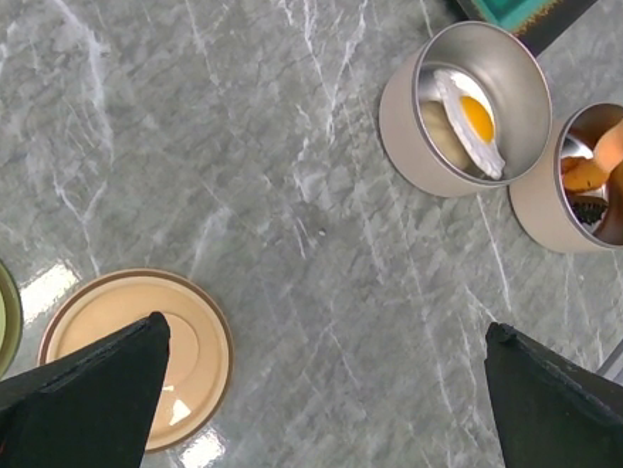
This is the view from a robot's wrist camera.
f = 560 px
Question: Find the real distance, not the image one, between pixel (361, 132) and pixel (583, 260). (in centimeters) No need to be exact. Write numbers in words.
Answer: twenty-three centimetres

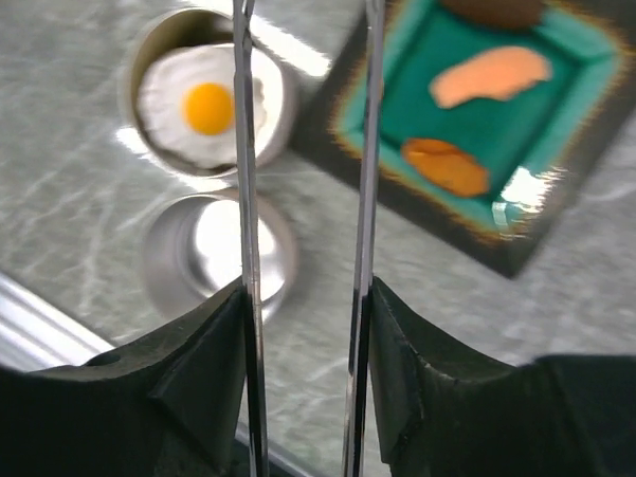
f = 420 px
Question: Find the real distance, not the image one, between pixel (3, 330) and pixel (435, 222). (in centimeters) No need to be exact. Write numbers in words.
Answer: forty-four centimetres

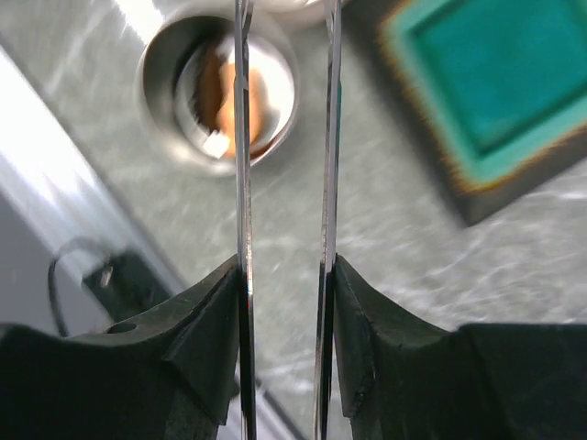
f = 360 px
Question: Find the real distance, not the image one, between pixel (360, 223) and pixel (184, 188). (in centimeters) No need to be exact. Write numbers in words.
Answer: seventeen centimetres

